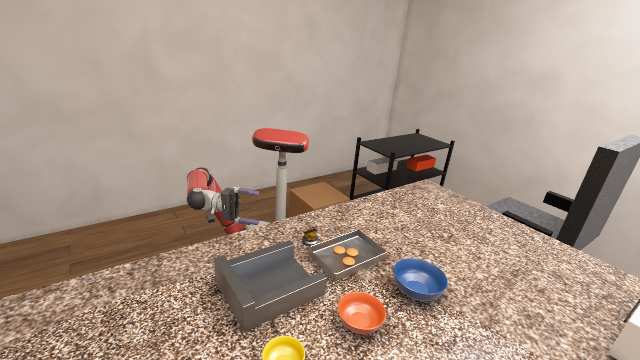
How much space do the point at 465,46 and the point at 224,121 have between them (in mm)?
2455

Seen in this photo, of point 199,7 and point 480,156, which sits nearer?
point 199,7

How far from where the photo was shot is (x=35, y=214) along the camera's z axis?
7.801ft

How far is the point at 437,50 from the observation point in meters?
3.450

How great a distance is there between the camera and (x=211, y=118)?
9.362ft

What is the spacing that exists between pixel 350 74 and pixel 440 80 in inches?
38.28

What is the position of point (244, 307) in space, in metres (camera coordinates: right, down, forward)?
(-0.172, 0.290, 0.733)

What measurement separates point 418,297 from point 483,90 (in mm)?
2877

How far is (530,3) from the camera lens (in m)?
2.684

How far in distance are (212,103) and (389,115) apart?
2284mm

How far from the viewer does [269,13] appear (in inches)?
110.00

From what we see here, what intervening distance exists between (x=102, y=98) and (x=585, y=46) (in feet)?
11.870

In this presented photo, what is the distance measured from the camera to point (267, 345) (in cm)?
70.0

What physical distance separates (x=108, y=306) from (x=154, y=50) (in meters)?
2.180

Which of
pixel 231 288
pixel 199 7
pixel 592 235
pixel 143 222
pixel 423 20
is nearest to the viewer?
pixel 231 288

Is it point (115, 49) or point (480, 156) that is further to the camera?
point (480, 156)

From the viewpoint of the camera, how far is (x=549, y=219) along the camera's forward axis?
212.4 centimetres

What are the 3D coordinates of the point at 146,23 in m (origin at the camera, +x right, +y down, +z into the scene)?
(-1.249, -1.127, 2.322)

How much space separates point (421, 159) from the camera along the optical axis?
264.6cm

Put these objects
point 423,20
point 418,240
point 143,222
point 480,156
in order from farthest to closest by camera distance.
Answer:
point 423,20 → point 480,156 → point 143,222 → point 418,240

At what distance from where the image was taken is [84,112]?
2.313 metres

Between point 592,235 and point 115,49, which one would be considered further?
point 115,49

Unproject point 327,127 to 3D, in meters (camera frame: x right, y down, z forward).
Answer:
(0.085, -0.594, 3.648)
